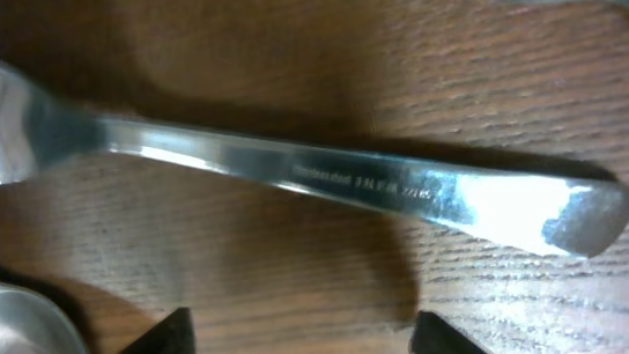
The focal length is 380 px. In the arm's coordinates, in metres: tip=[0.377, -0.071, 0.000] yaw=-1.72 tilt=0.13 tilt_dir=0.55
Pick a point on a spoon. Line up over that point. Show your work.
Spoon: at (9, 132)
Where the gripper would land: (305, 307)
Offset right in the image: about -0.069 m
Offset up in the image: about 0.048 m
Image right, in the arm's axes = (cos(yaw), sin(yaw)) = (cos(-1.72), sin(-1.72)) = (-0.149, -0.989)
Image up, in the arm's axes = (-sin(yaw), cos(yaw)) = (0.989, -0.149)
Move = offset right * image right + offset up * image up = -0.069 * (-0.149, -0.989) + 0.048 * (0.989, -0.149) = (0.058, 0.061) m
New position = tip + move = (0.377, -0.071) + (0.058, 0.061) = (0.435, -0.010) m
Distance to move = sqrt(0.058^2 + 0.061^2) = 0.084 m
Lined up to begin with (within 0.02 m)? 0.084 >= 0.02, so no
